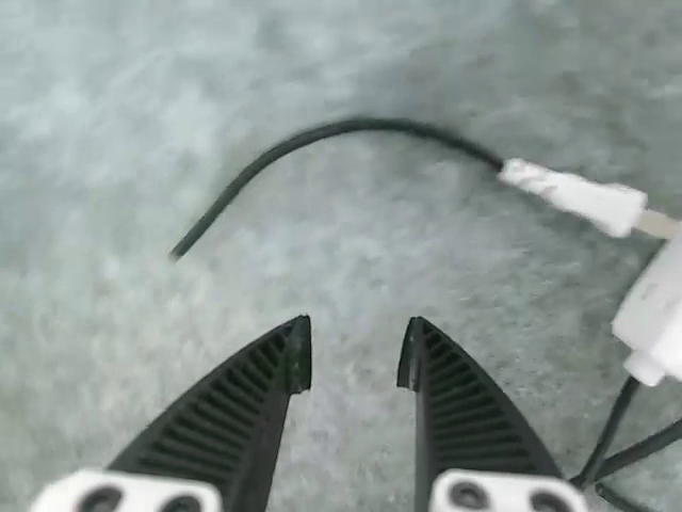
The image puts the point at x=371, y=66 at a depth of 150 millimetres.
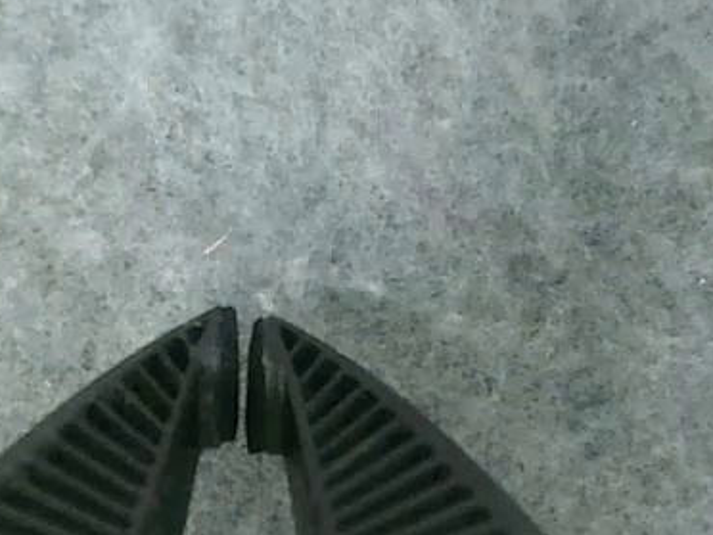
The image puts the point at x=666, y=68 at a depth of 150 millimetres.
